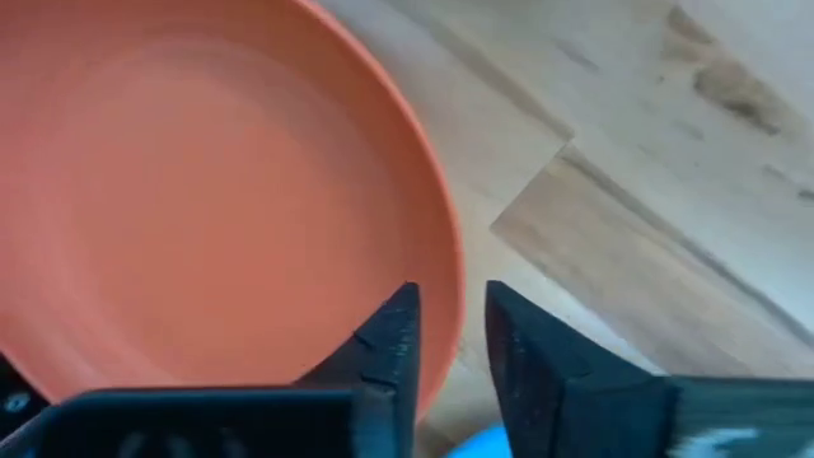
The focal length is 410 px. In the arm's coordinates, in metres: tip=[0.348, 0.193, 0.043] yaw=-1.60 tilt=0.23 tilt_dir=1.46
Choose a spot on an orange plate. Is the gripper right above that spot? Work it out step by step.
Orange plate: at (224, 204)
Spot straight below the gripper: (468, 255)
Error right in the image ≈ -0.094 m
Error up in the image ≈ 0.010 m
Image right, in the arm's axes = (cos(yaw), sin(yaw)) = (cos(-1.60), sin(-1.60)) = (-0.029, -1.000)
Image up, in the arm's axes = (-sin(yaw), cos(yaw)) = (1.000, -0.029)
Move = error right · image right + error up · image up = -0.094 · (-0.029, -1.000) + 0.010 · (1.000, -0.029) = (0.013, 0.094) m
Goal = tip + move = (0.348, 0.193) + (0.013, 0.094) = (0.361, 0.287) m
Distance to move = √(0.013² + 0.094²) = 0.095 m
Lined up (within 0.02 m)? 0.095 ≥ 0.02, so no
